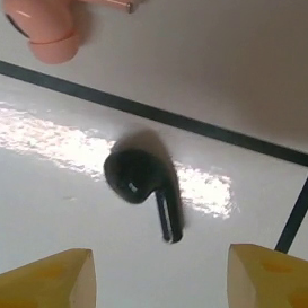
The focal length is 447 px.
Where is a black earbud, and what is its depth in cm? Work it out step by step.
Pixel: (146, 183)
Edges: (113, 152), (180, 219)
Apparent span = sqrt((180 - 113)^2 + (219 - 152)^2) = 95 px
Physical span ≈ 2.8 cm
Distance from the camera = focal length * physical span / apparent span = 447 * 2.8 / 95 = 13.2 cm
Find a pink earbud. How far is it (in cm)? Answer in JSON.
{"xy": [61, 16], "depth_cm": 10.7}
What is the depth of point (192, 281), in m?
0.140
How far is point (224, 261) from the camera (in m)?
0.135
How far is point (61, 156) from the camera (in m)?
0.131
